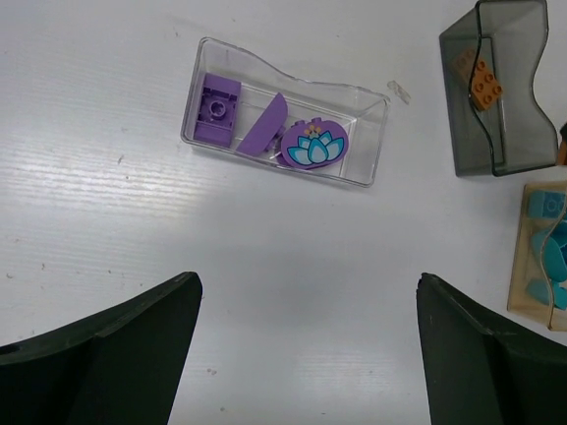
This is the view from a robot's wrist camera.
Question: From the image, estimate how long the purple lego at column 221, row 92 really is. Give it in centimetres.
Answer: 5.7 centimeters

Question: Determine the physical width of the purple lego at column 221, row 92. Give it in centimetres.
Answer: 3.1 centimeters

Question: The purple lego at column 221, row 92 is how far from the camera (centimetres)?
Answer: 33.0 centimeters

